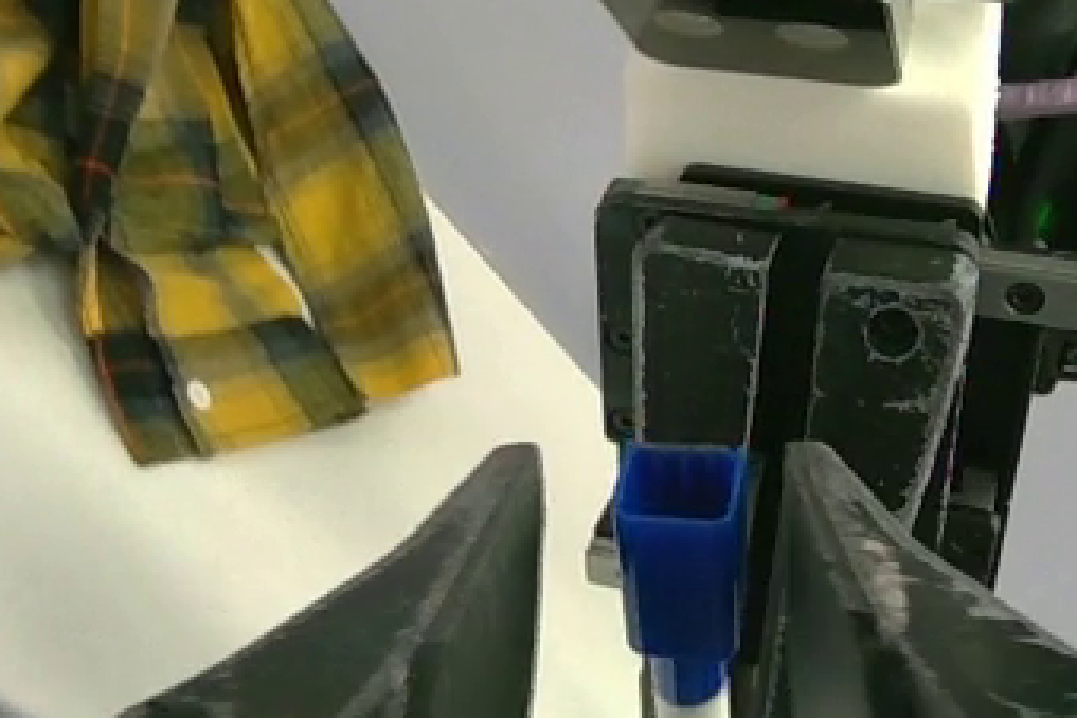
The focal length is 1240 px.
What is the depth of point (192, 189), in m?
0.54
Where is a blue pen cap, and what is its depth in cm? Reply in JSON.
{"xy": [681, 497], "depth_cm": 13.6}
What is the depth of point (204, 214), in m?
0.54
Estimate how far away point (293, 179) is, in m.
0.60
